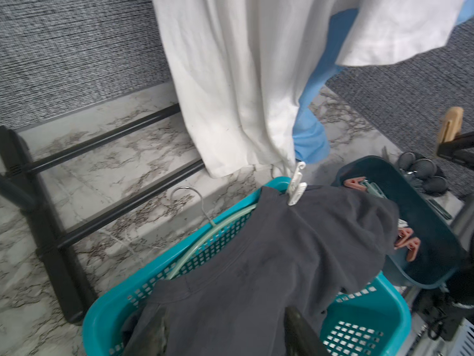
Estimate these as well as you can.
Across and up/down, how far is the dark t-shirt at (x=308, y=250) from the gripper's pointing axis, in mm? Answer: Right: 116 mm, then down: 105 mm
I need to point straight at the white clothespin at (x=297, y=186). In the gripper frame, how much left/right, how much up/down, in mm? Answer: Right: 105 mm, then down: 38 mm
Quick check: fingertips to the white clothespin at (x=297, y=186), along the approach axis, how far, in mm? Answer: 210 mm
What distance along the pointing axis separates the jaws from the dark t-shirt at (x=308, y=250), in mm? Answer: 164 mm
